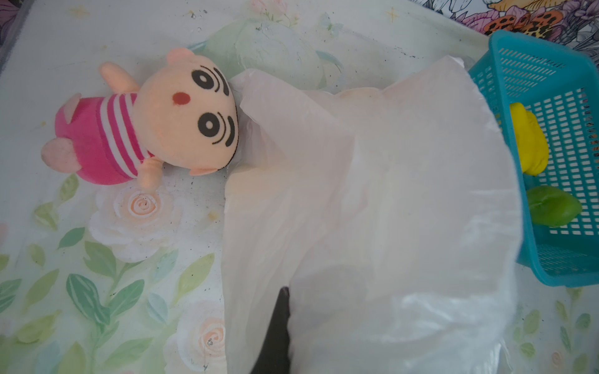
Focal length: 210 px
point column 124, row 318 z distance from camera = 23.9 centimeters
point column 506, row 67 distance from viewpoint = 38.9 centimeters
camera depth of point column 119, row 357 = 23.5 centimeters
